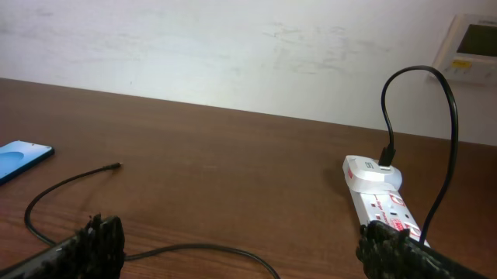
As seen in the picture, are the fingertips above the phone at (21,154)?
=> No
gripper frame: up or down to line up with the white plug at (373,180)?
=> Down
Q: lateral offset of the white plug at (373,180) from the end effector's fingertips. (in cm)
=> 17.5cm to the right
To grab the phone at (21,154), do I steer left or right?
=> Left
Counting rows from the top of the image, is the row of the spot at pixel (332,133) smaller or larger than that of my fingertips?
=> Smaller
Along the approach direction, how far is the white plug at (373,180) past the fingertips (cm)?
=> 22.1cm
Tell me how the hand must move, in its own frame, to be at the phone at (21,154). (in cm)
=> 34.5cm to the left; 10.9cm down; 26.2cm forward
